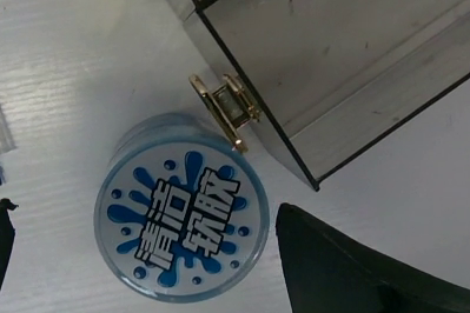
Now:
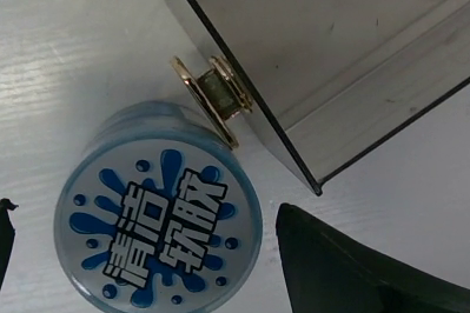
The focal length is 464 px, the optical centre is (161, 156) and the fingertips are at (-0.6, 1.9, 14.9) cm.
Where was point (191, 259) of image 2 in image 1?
[209, 245]
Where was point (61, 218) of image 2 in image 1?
[100, 209]
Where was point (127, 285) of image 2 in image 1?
[155, 267]
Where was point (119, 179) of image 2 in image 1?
[150, 176]
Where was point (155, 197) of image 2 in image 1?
[179, 191]
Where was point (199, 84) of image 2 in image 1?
[214, 97]
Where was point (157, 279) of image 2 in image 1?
[180, 262]
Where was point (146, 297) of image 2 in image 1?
[171, 277]
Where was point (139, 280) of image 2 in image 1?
[165, 263]
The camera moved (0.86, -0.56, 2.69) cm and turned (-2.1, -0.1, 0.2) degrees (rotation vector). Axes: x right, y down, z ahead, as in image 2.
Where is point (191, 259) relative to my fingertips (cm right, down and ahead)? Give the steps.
Same point in image 1: (209, 245)
Lens distortion: small
Without the rotation = (209, 245) rotated by (2.1, 0.1, -0.2) degrees = (210, 227)
Shift in y = 227 - 259 = -32 px
Pixels from centre = 227 - 156 = 71 px
Depth = (focal length · move down - pixels from centre · move ahead) / shift = (464 · (-0.56) - 71 · 2.69) / (-32) = (-259.84 - 190.99) / (-32) = -450.83 / (-32) = 14.1 cm
Right of the camera = (x - centre x) · depth / focal length = (191 - 161) · 14.1 / 464 = 0.9 cm
Down from the camera = (y - centre y) · depth / focal length = (259 - 156) · 14.1 / 464 = 3.1 cm
Offset = (right, down, depth) - fingertips = (0.9, 3.1, 14.1) - (-0.6, 1.9, 14.9) = (1.5, 1.2, -0.8) cm
Between the fingers? yes
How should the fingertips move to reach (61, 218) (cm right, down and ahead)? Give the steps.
Same point in image 1: (100, 209)
Lens distortion: small
Without the rotation = (100, 209) rotated by (2.1, 0.1, -0.2) degrees = (101, 192)
Shift in x = 101 - 61 = 40 px
Pixels from centre = 101 - 161 = -60 px
Depth = (focal length · move right - pixels from centre · move ahead) / shift = (464 · 0.86 - (-60) · 2.69) / 40 = (399.04 - (-161.4)) / 40 = 560.44 / 40 = 14.0 cm
Right of the camera = (x - centre x) · depth / focal length = (61 - 161) · 14.0 / 464 = -3.0 cm
Down from the camera = (y - centre y) · depth / focal length = (218 - 156) · 14.0 / 464 = 1.9 cm
Offset = (right, down, depth) - fingertips = (-3.0, 1.9, 14.0) - (-0.6, 1.9, 14.9) = (-2.4, 0.0, -0.9) cm
Between the fingers? maybe
